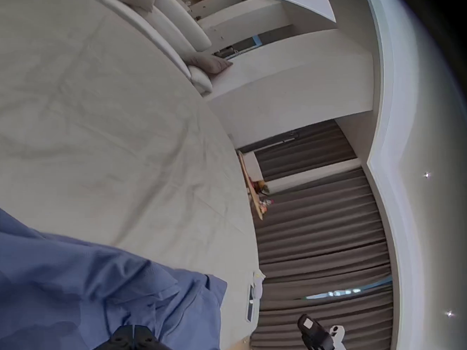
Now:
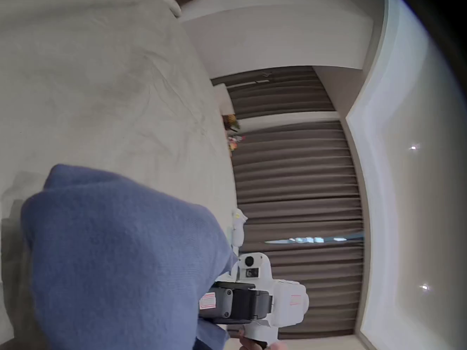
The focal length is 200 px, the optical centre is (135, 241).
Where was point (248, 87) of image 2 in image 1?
[276, 148]
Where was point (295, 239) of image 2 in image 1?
[329, 293]
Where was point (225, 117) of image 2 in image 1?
[255, 183]
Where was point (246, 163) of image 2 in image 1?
[279, 223]
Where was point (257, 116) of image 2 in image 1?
[286, 176]
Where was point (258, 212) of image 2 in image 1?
[294, 269]
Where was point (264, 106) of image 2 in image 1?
[292, 164]
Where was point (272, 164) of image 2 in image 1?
[303, 222]
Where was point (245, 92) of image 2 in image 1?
[274, 153]
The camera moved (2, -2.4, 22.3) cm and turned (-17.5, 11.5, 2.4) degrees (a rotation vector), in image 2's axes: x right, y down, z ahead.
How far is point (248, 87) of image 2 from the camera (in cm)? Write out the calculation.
In image 1: (276, 148)
Lens distortion: too large to triangulate
Estimated depth ~ 236.8 cm
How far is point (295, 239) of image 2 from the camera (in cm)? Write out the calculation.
In image 1: (329, 293)
Lens distortion: too large to triangulate
Estimated depth ~ 228.0 cm
